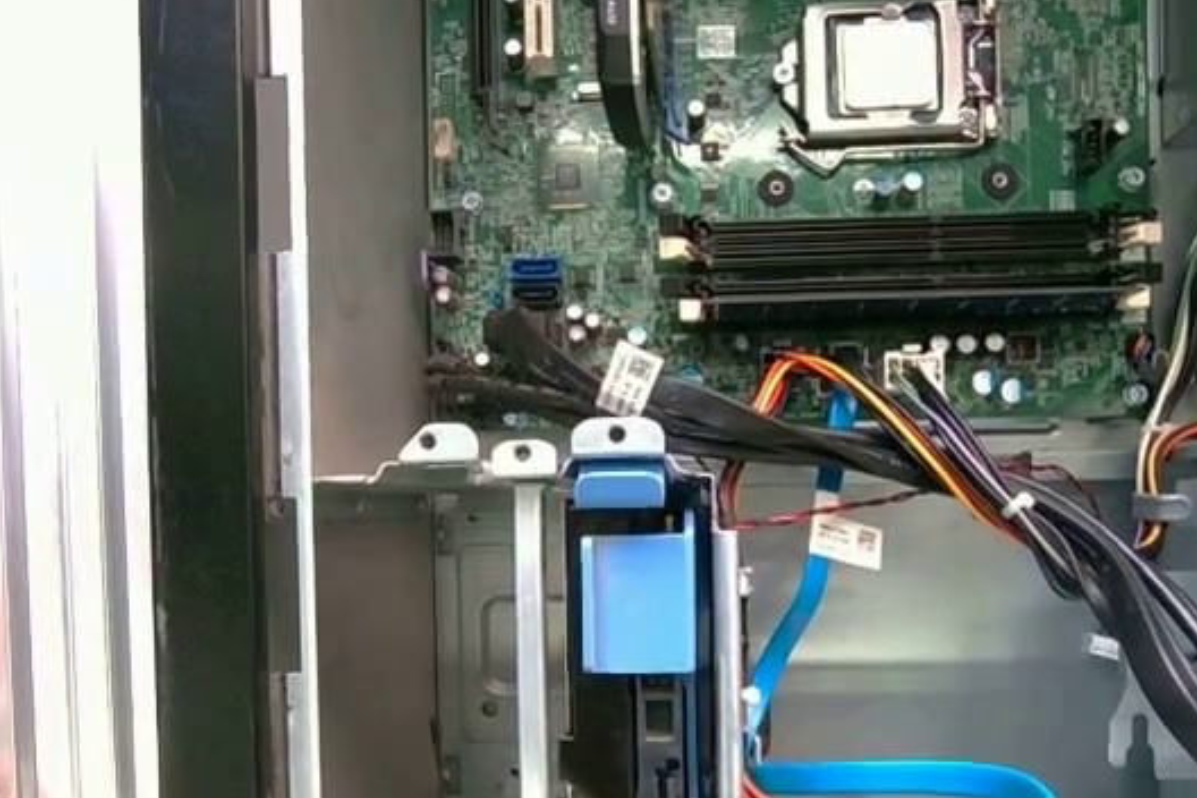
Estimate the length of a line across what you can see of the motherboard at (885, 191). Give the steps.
Physical span ≈ 24.3 cm
Edge pixels: (431, 191), (1150, 191)
Apparent span = 1150 − 431 = 719 px
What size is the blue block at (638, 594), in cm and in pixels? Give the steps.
Physical span ≈ 2.6 cm
Edge pixels: (636, 535), (641, 674)
Apparent span = √((641 − 636)² + (674 − 535)²) = 139 px
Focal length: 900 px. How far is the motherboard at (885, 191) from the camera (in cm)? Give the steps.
Distance = focal length × physical span ÷ apparent span = 900 × 24.3 ÷ 719 = 30.4 cm
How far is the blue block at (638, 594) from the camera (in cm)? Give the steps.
Distance = focal length × physical span ÷ apparent span = 900 × 2.6 ÷ 139 = 16.8 cm
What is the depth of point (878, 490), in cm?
30.5
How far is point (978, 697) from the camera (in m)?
0.32
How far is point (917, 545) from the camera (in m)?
0.32
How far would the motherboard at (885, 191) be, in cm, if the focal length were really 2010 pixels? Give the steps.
Distance = focal length × physical span ÷ apparent span = 2010 × 24.3 ÷ 719 = 67.9 cm
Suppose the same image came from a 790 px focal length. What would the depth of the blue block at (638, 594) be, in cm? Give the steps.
Distance = focal length × physical span ÷ apparent span = 790 × 2.6 ÷ 139 = 14.8 cm
